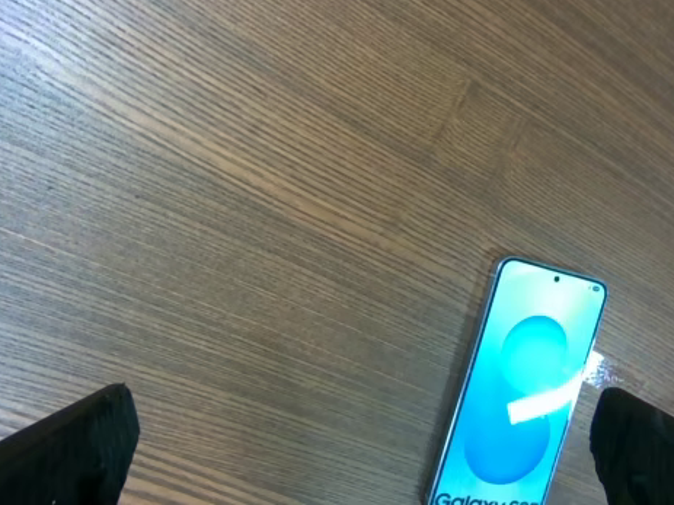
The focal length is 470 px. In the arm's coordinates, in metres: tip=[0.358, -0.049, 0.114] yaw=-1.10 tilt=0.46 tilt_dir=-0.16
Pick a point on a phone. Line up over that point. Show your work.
Phone: pixel (521, 386)
Spot straight below the gripper: (291, 291)
Gap right in the image ≈ 0.120 m
Gap up in the image ≈ -0.055 m
Image right, in the arm's axes = (cos(yaw), sin(yaw)) = (cos(-1.10), sin(-1.10)) = (0.454, -0.891)
Image up, in the arm's axes = (-sin(yaw), cos(yaw)) = (0.891, 0.454)
Move = gap right × image right + gap up × image up = 0.120 × (0.454, -0.891) + (-0.055) × (0.891, 0.454) = (0.005, -0.132) m
Goal = tip + move = (0.358, -0.049) + (0.005, -0.132) = (0.363, -0.181) m
Length of the move = √(0.005² + (-0.132)²) = 0.132 m
Lined up to begin with (within 0.02 m)? 0.132 ≥ 0.02, so no
